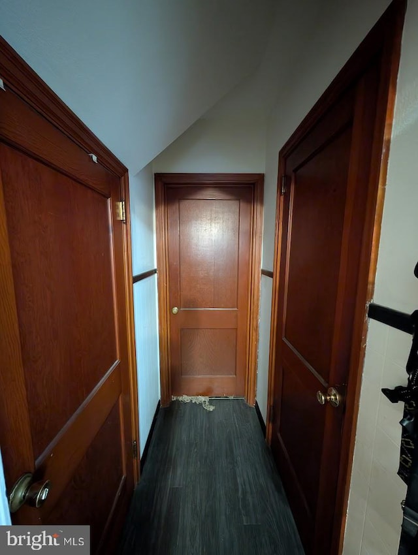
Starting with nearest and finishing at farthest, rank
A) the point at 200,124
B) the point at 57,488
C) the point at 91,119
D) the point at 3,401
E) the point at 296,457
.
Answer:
the point at 3,401, the point at 57,488, the point at 91,119, the point at 296,457, the point at 200,124

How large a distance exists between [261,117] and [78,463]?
7.52 ft

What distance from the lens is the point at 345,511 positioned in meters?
0.72

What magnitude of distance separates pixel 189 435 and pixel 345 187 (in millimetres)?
1908

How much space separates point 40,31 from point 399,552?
1405 millimetres

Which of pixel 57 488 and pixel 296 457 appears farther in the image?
pixel 296 457

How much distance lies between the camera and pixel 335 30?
0.79 m

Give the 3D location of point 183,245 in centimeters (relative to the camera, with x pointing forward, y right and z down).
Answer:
(180, -22, -28)

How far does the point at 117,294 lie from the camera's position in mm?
1024

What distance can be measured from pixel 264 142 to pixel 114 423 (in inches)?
83.6

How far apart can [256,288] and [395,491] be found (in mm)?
1335

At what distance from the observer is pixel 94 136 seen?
2.57 ft

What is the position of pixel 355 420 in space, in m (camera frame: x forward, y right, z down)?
(0.68, 0.49, 0.48)

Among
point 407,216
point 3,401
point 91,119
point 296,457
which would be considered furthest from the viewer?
point 296,457

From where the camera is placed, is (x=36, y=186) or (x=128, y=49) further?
(x=128, y=49)

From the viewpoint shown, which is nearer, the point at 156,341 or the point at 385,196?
the point at 385,196

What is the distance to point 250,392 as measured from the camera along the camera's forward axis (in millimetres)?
1907

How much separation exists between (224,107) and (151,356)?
2.02 metres

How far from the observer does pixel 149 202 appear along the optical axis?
161cm

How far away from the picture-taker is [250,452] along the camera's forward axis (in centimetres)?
148

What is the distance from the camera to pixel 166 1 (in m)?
0.62

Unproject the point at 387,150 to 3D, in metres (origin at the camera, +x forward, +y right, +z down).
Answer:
(0.57, 0.49, -0.35)

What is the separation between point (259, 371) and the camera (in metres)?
1.82
